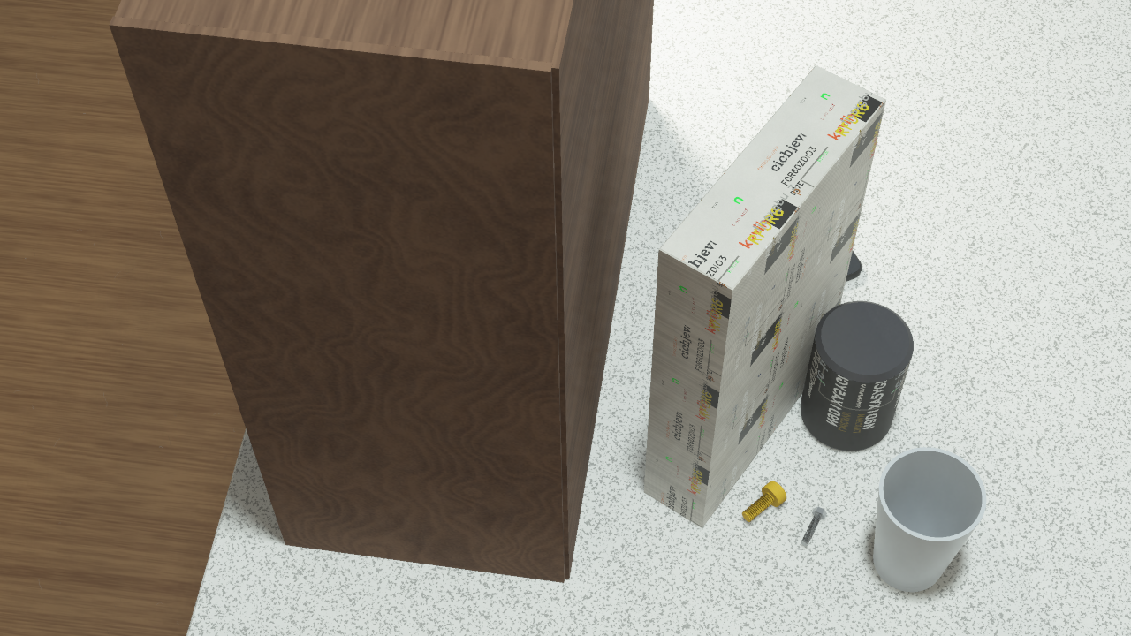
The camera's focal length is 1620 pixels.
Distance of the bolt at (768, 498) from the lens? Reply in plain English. Its depth is about 125.2 centimeters.
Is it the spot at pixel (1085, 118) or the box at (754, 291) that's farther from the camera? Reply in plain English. The more distant is the spot at pixel (1085, 118).
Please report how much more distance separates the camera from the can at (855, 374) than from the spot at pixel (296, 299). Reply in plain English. 24.0 centimeters behind.
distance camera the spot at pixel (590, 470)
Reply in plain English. Roughly 128.3 centimeters.
